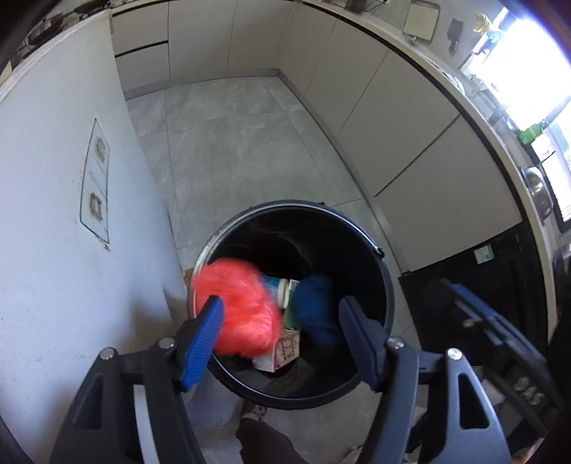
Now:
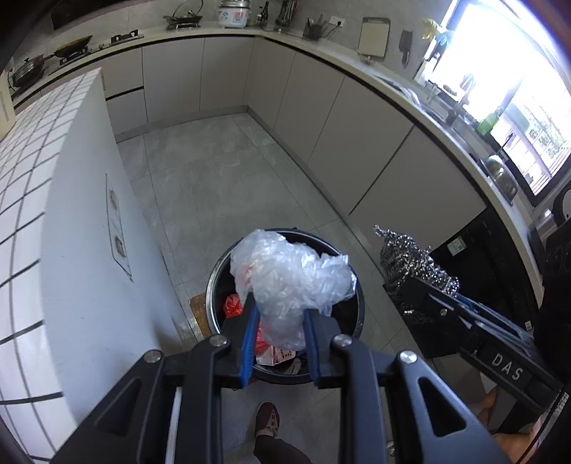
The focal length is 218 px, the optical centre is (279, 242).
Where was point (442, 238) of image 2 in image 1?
[470, 243]
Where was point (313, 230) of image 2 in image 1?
[335, 206]
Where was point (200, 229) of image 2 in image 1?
[212, 191]
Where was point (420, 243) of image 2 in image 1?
[447, 243]
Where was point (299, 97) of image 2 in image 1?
[336, 66]
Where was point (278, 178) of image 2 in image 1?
[303, 147]
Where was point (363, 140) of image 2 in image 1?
[402, 120]
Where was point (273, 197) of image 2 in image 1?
[295, 166]
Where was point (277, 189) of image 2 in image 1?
[301, 158]
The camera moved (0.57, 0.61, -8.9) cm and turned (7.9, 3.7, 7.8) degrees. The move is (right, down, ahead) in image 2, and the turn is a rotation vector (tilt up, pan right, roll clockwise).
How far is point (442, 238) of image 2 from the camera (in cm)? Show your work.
Match in image 1: (470, 243)
Lens distortion: too large to triangulate
Depth by eye ≈ 76.5 cm
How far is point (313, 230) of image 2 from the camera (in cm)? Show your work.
Match in image 1: (335, 206)
Lens distortion: small
Corrected for the turn = (335, 206) rotated by (-7.9, -3.7, -7.8) degrees = (316, 230)
Parallax in x = 316 - 313 = 3 px, too small to triangulate
Depth by eye ≈ 124.9 cm
